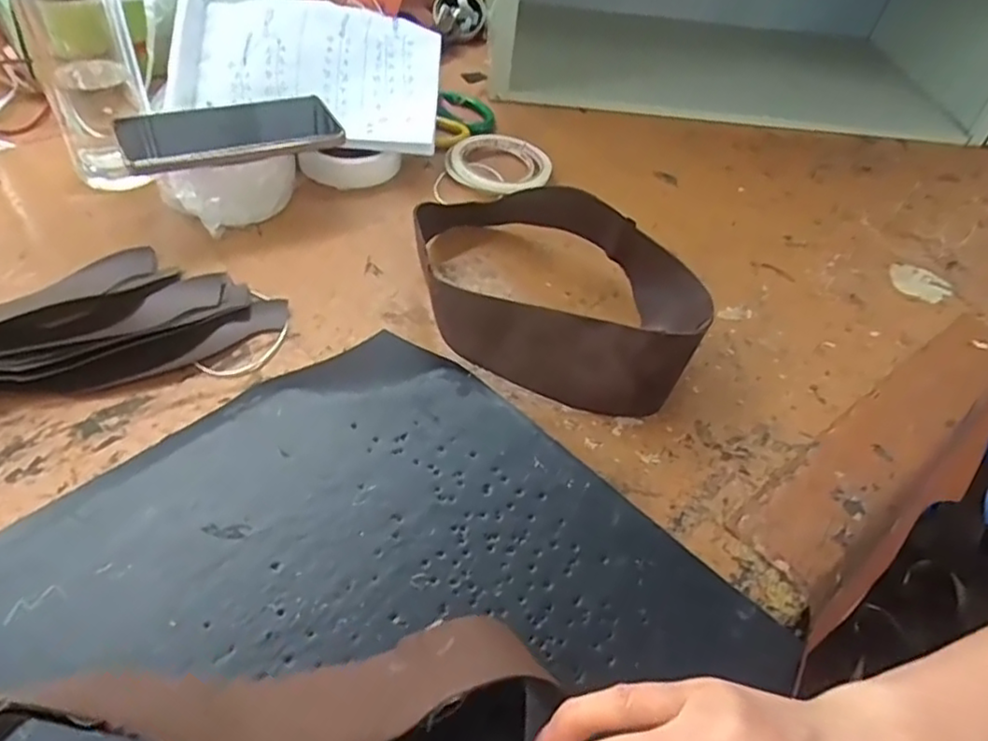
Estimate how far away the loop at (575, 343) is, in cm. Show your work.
Edges: (413, 214), (693, 354)
Real size ≈ 22.7 cm
Apparent size = √((693 − 413)² + (354 − 214)²) = 313 px
Focal length ≈ 660 px
Depth = focal length × real size / apparent size = 660 × 22.7 / 313 = 47.9 cm
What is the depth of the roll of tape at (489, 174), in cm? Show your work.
Edges: (446, 154), (551, 174)
Real size ≈ 10.1 cm
Apparent size = √((551 − 446)² + (174 − 154)²) = 107 px
Depth = focal length × real size / apparent size = 660 × 10.1 / 107 = 62.3 cm
